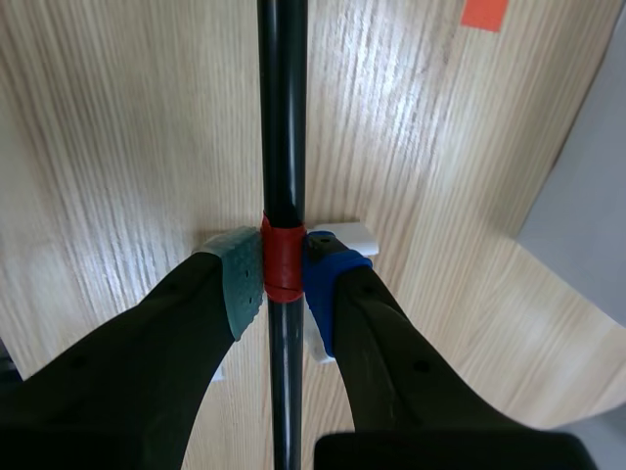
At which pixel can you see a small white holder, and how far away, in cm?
(360, 237), 18.0 cm

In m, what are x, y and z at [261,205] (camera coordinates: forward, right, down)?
(0.175, -0.026, -0.013)

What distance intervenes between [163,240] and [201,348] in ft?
0.31

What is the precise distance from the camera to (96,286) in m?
0.17

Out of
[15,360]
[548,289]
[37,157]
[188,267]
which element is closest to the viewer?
[188,267]

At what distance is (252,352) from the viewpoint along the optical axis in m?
0.23

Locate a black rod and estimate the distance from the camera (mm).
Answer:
(283, 117), 94 mm

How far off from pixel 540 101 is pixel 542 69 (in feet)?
0.05

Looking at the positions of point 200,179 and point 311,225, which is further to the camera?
point 311,225

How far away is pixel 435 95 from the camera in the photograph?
0.17 metres

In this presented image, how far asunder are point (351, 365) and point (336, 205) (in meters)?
0.11

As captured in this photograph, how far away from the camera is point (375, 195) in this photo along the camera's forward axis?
19.0 cm

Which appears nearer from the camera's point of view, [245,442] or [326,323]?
[326,323]

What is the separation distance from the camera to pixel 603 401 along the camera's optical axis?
1.538 feet

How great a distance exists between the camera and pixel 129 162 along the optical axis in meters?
0.15

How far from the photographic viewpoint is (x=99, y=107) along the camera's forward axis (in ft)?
0.44

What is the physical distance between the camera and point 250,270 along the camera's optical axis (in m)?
0.11

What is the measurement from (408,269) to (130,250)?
14.9 centimetres

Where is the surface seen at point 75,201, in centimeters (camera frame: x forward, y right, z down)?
(14.9, -9.6, -1.2)
